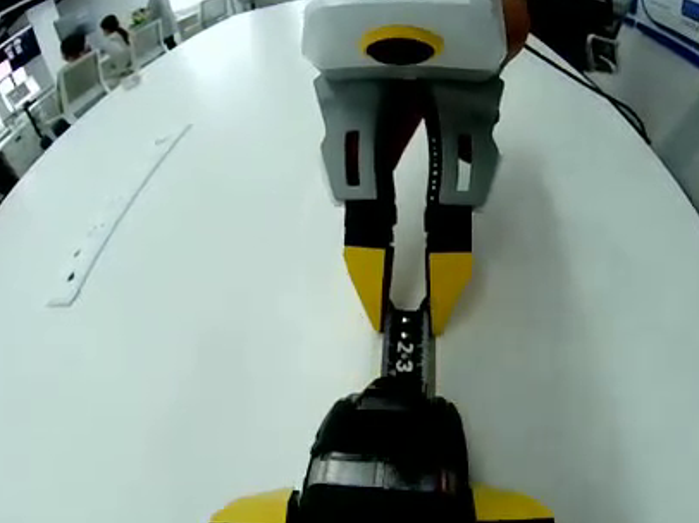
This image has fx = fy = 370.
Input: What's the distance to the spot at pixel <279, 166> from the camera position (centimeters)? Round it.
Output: 33 cm
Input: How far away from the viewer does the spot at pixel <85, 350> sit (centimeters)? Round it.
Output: 23 cm
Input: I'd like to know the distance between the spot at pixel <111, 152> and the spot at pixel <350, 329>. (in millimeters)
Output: 528 mm
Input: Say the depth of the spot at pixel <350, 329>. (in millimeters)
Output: 202 mm
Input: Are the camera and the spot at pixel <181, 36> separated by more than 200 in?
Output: no
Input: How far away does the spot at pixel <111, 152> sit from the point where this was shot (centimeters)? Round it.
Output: 48 cm
